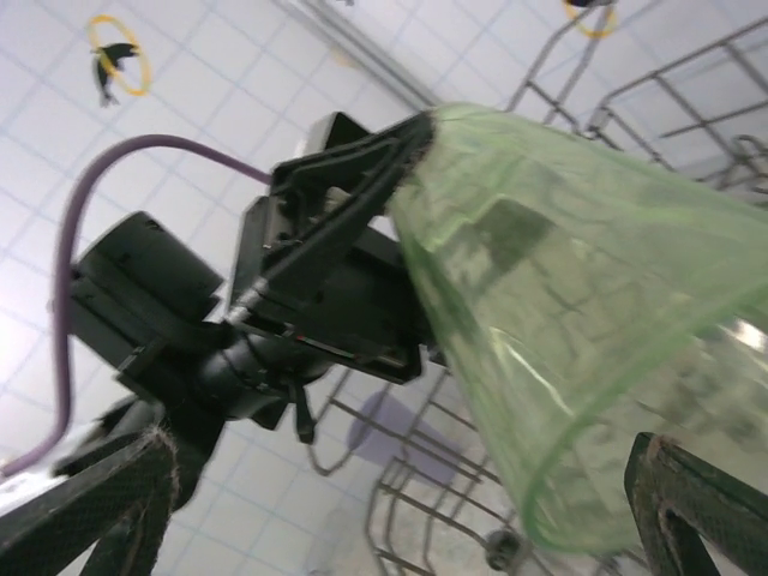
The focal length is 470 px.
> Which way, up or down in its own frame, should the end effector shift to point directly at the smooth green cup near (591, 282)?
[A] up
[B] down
[A]
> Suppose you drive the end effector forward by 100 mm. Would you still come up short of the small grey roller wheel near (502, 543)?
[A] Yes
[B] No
[A]
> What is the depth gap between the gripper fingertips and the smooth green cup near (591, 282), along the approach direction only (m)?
0.007 m
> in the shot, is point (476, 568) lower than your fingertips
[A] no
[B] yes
[B]
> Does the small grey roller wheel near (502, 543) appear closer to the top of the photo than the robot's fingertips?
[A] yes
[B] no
[B]
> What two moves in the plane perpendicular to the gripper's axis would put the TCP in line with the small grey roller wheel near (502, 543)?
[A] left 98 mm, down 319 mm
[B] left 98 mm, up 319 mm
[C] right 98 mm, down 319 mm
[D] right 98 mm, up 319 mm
[C]
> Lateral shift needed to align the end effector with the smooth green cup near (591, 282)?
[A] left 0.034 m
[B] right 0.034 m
[B]
